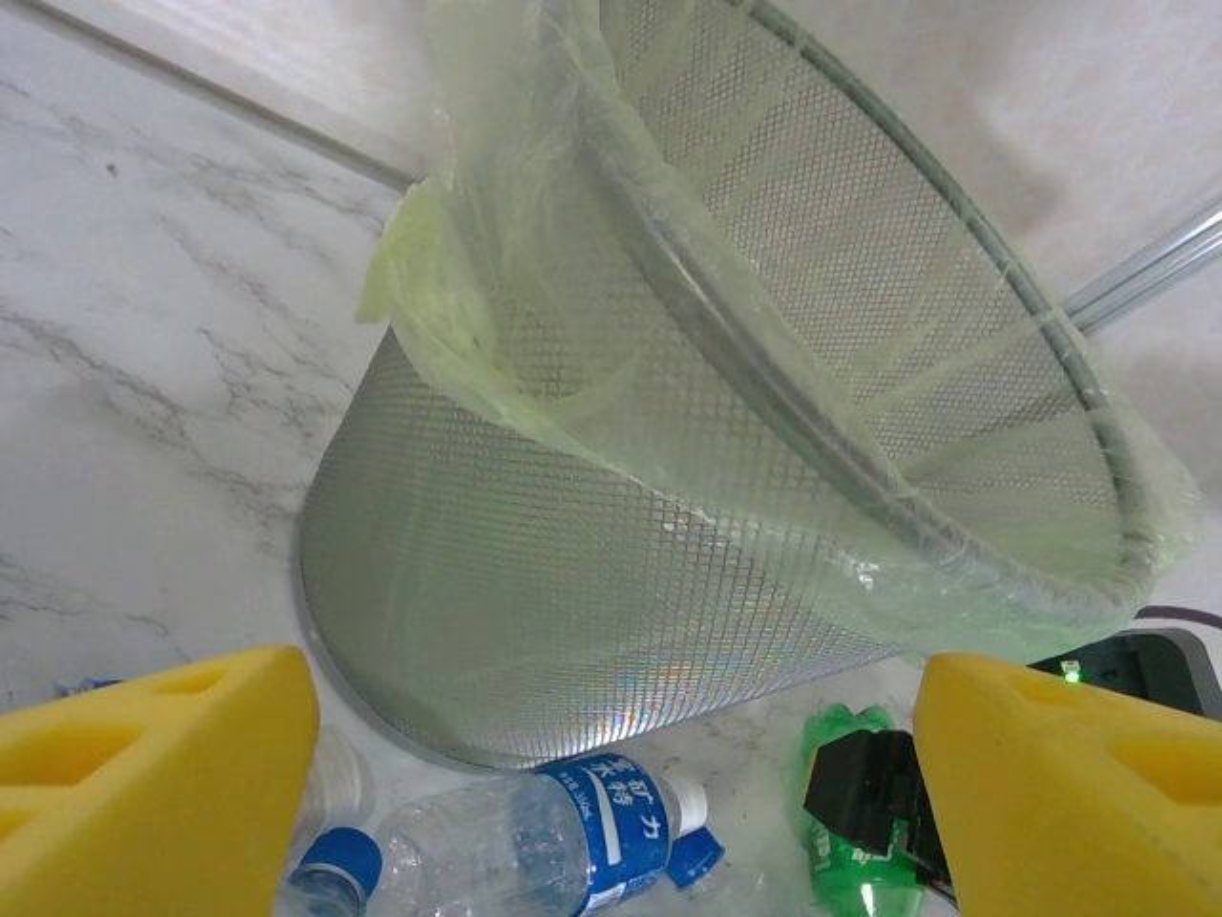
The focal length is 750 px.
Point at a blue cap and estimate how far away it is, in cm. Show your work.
Location: (697, 851)
Opposite edges: (669, 876), (713, 838)
Apparent size = sqrt((713 - 669)^2 + (876 - 838)^2) = 58 px
True size: about 2.9 cm
Distance = focal length * true size / apparent size = 750 * 2.9 / 58 = 37.5 cm
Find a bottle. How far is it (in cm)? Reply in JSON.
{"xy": [566, 839], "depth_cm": 31.8}
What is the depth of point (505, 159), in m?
0.167
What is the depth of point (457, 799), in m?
0.344
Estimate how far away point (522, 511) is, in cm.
21.5
